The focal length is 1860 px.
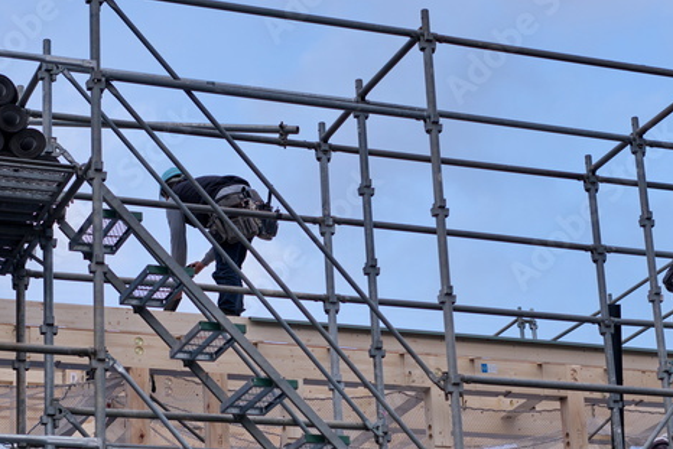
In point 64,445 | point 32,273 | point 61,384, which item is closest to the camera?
point 64,445

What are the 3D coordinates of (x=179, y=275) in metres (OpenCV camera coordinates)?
(-1.06, 0.34, 12.68)

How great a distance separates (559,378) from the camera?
59.5ft

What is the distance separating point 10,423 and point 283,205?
493cm

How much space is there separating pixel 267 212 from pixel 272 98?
4.09ft

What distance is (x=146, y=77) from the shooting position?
1327 cm

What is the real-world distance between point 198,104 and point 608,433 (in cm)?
754

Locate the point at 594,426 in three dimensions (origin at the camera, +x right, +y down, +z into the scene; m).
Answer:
(2.69, 2.11, 19.28)

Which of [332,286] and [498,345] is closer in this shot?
[332,286]

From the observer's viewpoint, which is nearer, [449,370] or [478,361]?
[449,370]

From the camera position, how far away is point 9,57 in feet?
42.3

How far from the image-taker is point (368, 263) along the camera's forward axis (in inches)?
568

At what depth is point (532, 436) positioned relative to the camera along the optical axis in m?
18.5

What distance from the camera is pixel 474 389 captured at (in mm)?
17780

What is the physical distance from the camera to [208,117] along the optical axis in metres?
13.9

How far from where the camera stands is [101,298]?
12.3 meters

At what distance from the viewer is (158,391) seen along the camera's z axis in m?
16.6

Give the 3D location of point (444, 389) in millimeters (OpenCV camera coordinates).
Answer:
(756, 1157, 13042)

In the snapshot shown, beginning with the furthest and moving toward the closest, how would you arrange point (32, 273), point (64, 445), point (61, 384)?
1. point (61, 384)
2. point (32, 273)
3. point (64, 445)

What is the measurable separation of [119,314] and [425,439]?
3.18m

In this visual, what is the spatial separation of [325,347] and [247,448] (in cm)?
129

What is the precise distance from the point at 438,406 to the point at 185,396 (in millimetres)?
2350

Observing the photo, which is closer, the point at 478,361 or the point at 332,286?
the point at 332,286
